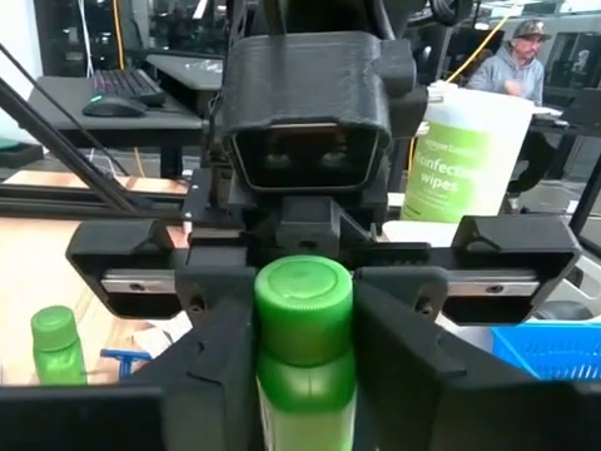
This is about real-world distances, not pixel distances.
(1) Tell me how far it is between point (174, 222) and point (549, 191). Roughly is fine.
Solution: 136 inches
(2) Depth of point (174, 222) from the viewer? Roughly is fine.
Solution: 22 inches
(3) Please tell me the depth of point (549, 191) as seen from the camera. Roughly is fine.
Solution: 130 inches
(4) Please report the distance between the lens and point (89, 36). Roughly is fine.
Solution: 117 inches
